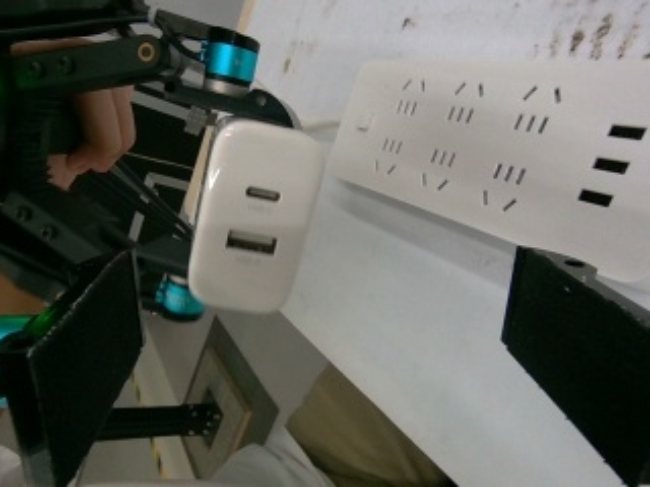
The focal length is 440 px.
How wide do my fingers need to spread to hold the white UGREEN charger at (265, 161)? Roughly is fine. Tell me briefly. It's about 0.03 metres across.
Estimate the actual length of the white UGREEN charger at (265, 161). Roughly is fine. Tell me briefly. It's 0.05 metres long.
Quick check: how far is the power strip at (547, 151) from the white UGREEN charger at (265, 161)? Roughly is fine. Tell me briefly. 0.16 metres or so.
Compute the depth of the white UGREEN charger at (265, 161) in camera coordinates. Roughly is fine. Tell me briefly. Close to 0.10 metres.
